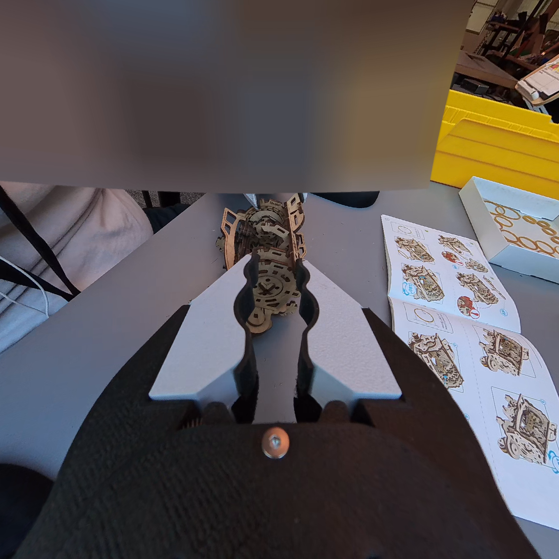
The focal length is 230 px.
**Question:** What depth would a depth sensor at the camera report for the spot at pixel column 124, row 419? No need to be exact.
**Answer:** 6cm

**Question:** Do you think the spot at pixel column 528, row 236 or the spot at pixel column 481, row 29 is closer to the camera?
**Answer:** the spot at pixel column 528, row 236

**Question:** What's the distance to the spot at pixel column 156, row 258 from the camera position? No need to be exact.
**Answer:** 23cm

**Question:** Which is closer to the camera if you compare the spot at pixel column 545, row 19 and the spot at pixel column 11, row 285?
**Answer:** the spot at pixel column 11, row 285

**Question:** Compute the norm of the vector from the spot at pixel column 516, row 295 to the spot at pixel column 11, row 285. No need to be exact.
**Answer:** 51cm

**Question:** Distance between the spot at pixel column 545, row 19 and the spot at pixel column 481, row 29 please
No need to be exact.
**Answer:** 226cm

